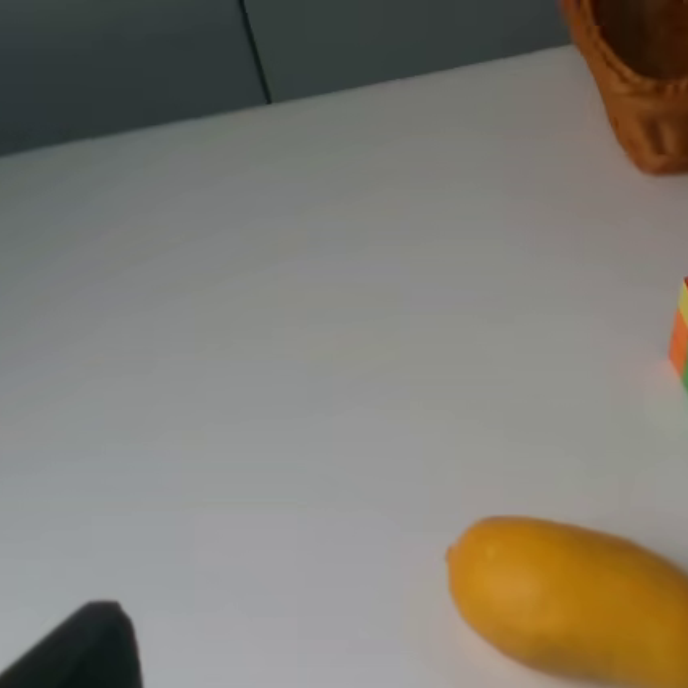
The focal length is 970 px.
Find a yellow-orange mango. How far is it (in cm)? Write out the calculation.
Location: (585, 606)
Edges: (573, 675), (606, 534)
Size in pixels = √((606 - 573)² + (675 - 534)²) = 145 px
True size ≈ 5.7 cm
Depth = focal length × true size / size in pixels = 970 × 5.7 / 145 = 38.1 cm
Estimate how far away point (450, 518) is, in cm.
46.1
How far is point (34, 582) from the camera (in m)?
0.462
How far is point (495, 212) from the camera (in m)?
0.582
